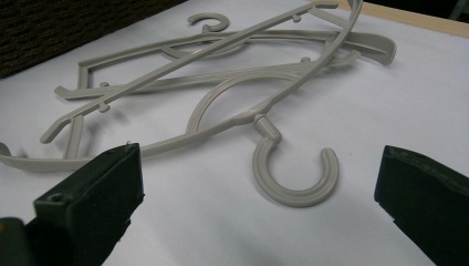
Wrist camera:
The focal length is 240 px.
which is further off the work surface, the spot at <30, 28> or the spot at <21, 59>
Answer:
the spot at <30, 28>
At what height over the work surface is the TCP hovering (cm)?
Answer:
about 7.8 centimeters
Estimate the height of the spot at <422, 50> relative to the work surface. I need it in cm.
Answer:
about 0.0 centimeters
